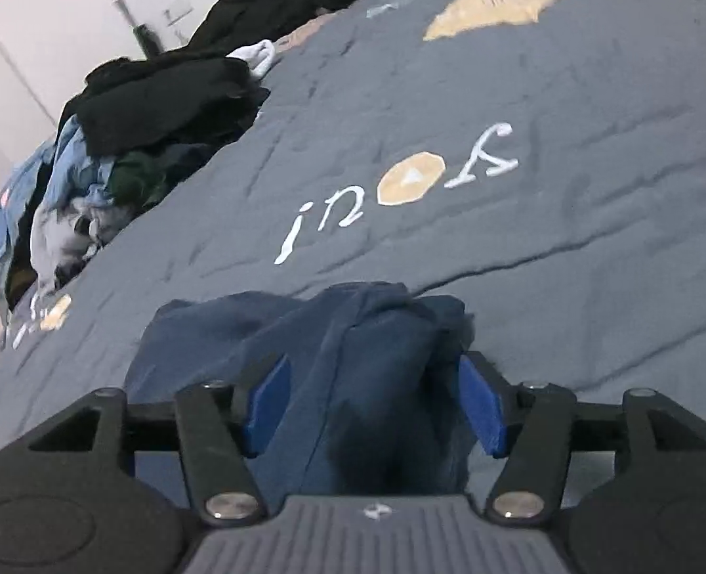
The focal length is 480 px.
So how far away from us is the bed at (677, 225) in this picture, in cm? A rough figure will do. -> That's 20 cm.
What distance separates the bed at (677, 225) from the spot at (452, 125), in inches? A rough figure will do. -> Looks like 9 in.
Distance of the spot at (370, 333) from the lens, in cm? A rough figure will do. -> Approximately 19 cm.
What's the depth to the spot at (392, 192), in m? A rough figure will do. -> 0.36 m, roughly.
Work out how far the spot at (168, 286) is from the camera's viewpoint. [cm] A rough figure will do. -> I'd say 45 cm.
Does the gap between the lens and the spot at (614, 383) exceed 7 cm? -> yes
